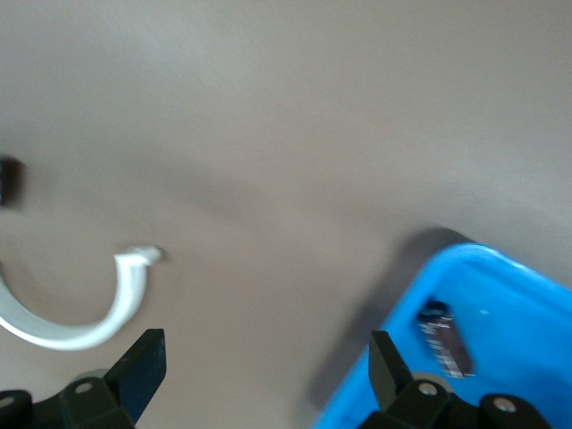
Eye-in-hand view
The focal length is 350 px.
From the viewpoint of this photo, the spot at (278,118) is 11.2 in away.
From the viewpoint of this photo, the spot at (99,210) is 12.5 in away.
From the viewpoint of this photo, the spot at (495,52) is 10.2 in away.
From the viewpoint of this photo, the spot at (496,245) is 11.6 in away.
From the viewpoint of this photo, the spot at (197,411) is 14.3 in away.
